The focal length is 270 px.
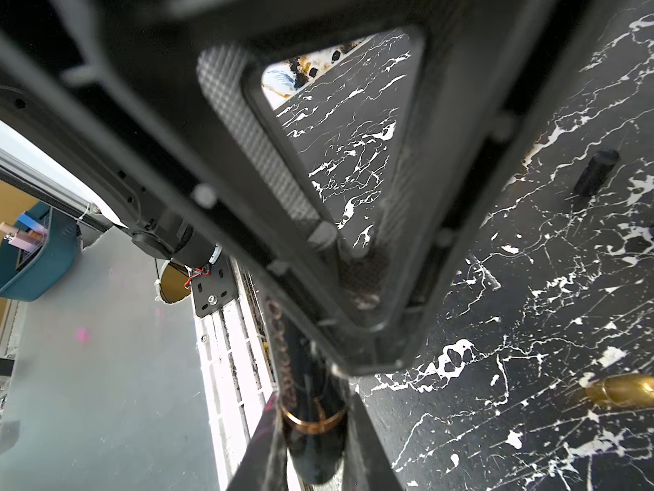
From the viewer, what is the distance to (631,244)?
0.27 m

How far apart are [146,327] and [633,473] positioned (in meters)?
0.57

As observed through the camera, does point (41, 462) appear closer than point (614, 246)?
No

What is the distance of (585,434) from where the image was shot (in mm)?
223

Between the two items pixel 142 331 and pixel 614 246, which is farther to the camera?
pixel 142 331

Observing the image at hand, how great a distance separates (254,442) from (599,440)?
29.3 centimetres

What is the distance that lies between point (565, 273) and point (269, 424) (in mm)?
322

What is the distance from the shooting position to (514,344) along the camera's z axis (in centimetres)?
26.5

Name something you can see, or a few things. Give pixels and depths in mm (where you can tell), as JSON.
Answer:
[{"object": "thin gold band", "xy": [312, 425]}, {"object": "black cap", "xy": [596, 172], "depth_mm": 276}, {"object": "gold cap", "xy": [626, 390], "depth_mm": 187}]

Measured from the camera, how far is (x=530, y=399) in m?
0.24

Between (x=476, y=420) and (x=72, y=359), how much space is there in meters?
0.62

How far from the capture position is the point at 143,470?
33.4 centimetres

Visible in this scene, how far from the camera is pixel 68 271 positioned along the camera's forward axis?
593mm

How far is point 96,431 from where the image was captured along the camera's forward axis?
0.38 meters

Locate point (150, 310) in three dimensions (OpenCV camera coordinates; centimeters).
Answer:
(-29.7, 10.2, 45.2)

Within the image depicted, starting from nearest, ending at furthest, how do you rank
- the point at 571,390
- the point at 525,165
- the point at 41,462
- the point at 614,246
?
1. the point at 571,390
2. the point at 614,246
3. the point at 525,165
4. the point at 41,462

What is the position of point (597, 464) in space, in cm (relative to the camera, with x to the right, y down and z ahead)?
(20.6, 15.6, 21.5)

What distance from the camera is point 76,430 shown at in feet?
1.30
